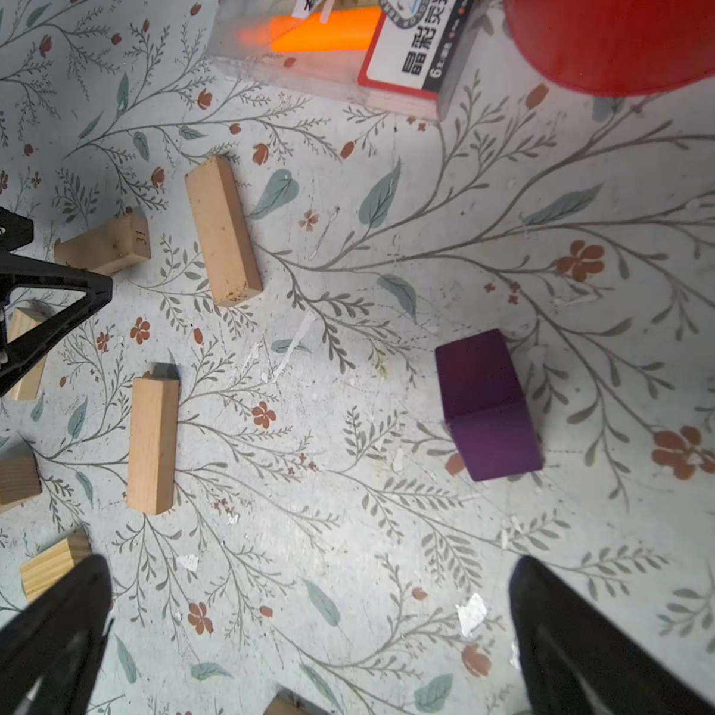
In the photo, the purple block seen at (484, 403) appears, relative to the tan block seen at (218, 214), more to the right.
the purple block seen at (484, 403) is the destination; in depth from the camera, the tan block seen at (218, 214) goes closer
Toward the purple block seen at (484, 403), the tan block seen at (218, 214) must move in the image in this vertical direction: down.
